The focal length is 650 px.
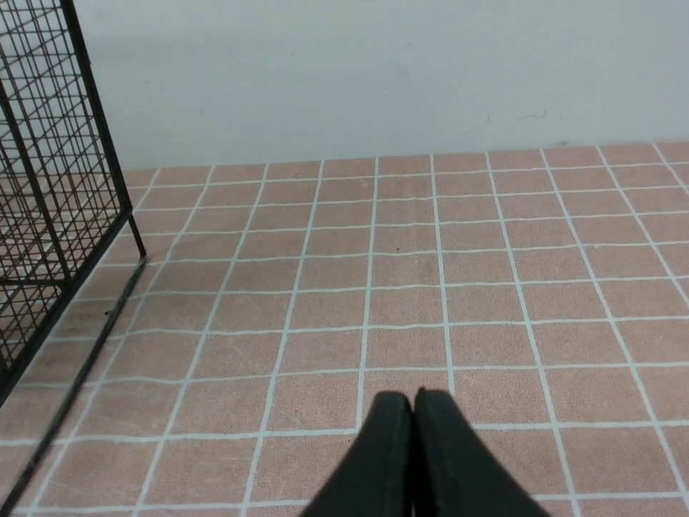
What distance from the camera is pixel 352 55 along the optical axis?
51.4 centimetres

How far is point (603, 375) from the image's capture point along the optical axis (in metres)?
0.33

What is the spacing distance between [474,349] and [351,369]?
6.8 centimetres

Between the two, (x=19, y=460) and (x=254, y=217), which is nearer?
(x=19, y=460)

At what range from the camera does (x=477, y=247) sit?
0.43 meters

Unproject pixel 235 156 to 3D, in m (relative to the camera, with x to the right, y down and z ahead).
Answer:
(-0.093, -0.088, 0.573)

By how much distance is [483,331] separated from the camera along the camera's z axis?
36.3 centimetres

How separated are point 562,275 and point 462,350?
0.10 m

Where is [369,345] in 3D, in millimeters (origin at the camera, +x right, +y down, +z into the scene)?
(14, 49, 364)

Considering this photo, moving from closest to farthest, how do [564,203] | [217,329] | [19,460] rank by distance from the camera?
[19,460] → [217,329] → [564,203]

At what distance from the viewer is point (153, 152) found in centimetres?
57.6

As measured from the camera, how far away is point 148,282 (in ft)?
1.44

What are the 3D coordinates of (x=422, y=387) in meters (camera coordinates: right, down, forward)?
(0.040, 0.066, 0.332)

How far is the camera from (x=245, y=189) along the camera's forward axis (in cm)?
53.7

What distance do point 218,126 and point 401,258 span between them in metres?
0.22

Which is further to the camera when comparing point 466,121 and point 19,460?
point 466,121

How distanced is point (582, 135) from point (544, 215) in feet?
0.40

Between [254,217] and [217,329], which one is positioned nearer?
[217,329]

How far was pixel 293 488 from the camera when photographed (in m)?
0.29

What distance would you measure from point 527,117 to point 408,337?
0.26 m

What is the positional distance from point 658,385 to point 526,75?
11.36 inches

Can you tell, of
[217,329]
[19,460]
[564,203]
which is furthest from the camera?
[564,203]

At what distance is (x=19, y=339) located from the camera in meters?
0.37
